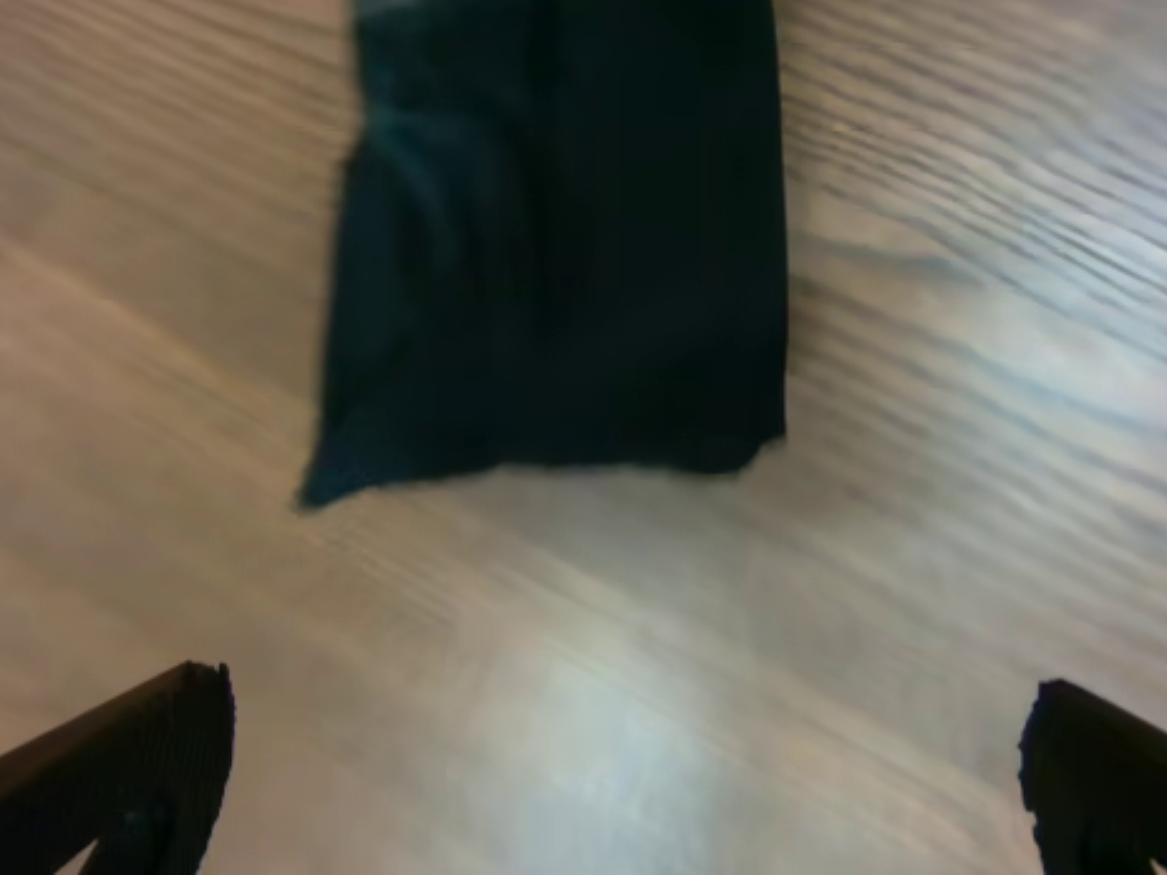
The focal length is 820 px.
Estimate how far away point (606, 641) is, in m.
0.248
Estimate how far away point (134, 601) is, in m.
0.291
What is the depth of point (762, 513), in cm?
22.7
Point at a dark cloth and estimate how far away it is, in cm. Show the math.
Position in the image: (558, 245)
Opposite edges: (336, 237), (785, 237)
Apparent size = 785 - 336 = 449 px
Actual size ≈ 11.8 cm
Depth = focal length · actual size / apparent size = 820 · 11.8 / 449 = 21.6 cm
